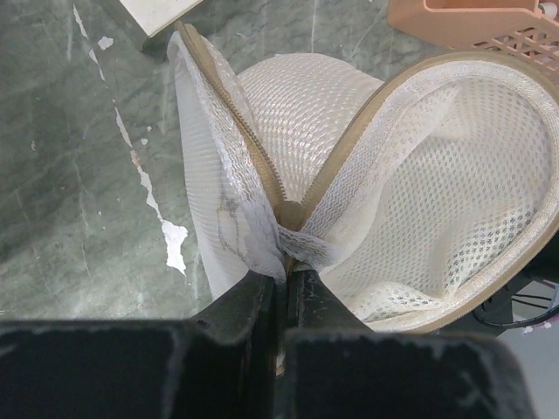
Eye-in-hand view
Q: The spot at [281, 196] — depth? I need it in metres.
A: 0.114
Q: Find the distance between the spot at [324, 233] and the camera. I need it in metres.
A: 0.115
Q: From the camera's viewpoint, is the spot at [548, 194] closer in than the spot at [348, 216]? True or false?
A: False.
